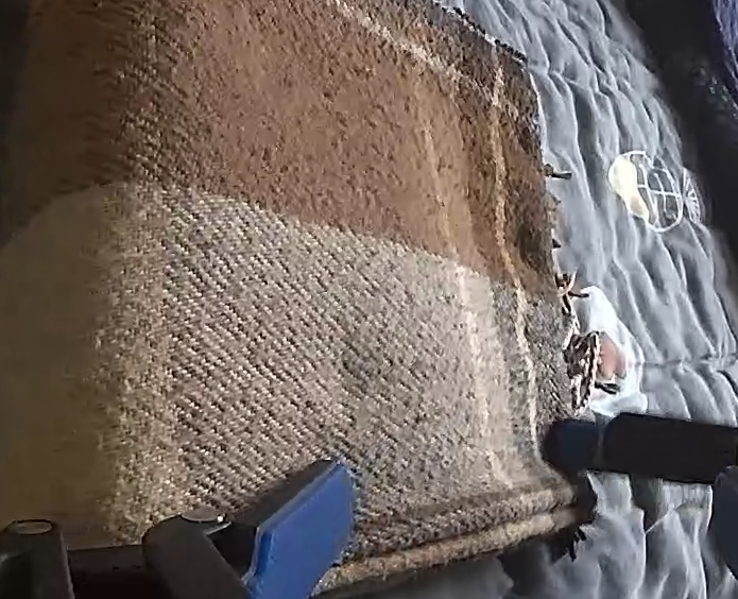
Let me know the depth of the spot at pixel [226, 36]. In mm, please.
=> 171
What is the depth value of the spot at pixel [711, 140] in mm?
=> 586
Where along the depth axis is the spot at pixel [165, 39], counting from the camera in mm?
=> 157
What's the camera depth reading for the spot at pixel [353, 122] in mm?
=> 203
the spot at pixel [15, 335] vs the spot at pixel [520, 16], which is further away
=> spot at pixel [520, 16]
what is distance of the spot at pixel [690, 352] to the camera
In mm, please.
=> 436
